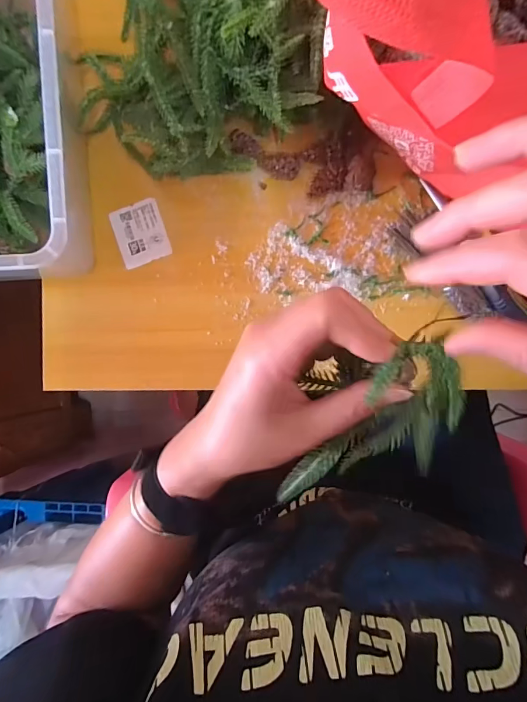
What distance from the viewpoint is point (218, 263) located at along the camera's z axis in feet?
1.27

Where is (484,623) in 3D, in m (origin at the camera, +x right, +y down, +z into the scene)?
(0.105, 0.130, 0.188)

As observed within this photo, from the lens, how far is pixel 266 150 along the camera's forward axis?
0.39 m

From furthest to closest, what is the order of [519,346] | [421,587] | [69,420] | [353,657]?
[69,420] > [421,587] > [353,657] > [519,346]

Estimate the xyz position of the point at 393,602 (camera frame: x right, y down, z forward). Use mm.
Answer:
(67, 130, 204)

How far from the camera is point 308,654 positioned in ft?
0.61

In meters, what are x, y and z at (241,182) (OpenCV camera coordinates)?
(-0.021, -0.161, 0.387)

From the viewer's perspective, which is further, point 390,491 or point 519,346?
point 390,491

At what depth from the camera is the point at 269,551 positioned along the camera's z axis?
234 millimetres

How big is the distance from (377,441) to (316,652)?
11.4cm

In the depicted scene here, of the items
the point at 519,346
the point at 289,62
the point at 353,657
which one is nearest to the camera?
the point at 519,346

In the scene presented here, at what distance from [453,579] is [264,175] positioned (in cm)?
35.0

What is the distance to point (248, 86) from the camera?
1.055 feet

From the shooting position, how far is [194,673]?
0.603ft

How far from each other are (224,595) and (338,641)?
0.06 m

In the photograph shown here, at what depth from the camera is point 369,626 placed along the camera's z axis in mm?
194

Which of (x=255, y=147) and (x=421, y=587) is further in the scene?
(x=255, y=147)

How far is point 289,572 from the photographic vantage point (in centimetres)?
21.9

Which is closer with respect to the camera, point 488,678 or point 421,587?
point 488,678

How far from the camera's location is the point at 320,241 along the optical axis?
381 millimetres

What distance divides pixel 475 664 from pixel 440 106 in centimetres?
26.6

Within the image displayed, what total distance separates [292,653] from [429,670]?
0.06 metres

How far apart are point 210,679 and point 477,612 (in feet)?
0.43
